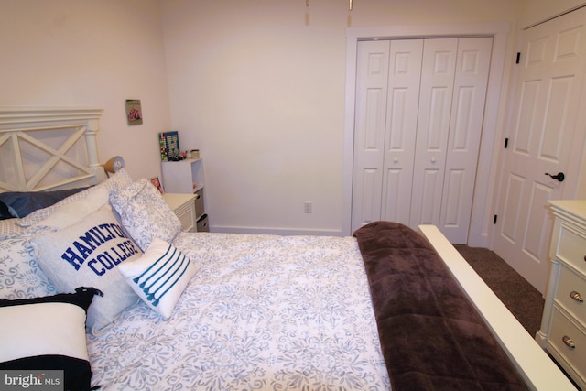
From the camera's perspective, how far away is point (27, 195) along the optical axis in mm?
1487

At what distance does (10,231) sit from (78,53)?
137 centimetres

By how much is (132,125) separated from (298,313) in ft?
7.27

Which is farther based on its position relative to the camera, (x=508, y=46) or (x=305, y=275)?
(x=508, y=46)

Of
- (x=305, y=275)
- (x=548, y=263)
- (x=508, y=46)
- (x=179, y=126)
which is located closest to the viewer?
(x=305, y=275)

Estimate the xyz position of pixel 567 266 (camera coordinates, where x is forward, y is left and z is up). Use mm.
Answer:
(1723, -1432, -368)

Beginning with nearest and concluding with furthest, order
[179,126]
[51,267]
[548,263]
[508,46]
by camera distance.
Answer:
[51,267] → [548,263] → [508,46] → [179,126]

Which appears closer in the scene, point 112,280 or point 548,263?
point 112,280

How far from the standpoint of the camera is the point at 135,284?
1262 mm

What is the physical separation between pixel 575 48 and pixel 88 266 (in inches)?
122

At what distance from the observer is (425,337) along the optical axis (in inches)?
41.6

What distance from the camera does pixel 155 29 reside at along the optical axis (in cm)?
305

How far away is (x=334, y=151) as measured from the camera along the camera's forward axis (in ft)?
10.8

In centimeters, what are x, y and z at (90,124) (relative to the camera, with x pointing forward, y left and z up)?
(203, 125, 44)

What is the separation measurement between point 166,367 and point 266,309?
16.4 inches

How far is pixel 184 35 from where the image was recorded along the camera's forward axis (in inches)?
125

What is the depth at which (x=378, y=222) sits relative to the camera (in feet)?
6.77

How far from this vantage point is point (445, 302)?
123cm

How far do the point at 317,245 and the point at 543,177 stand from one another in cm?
190

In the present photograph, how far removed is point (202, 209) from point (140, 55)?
1.54 metres

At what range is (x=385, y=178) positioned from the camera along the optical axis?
3.33 metres

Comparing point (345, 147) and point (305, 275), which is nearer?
point (305, 275)

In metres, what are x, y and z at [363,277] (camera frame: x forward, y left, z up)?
(1.56, -0.34, -0.39)
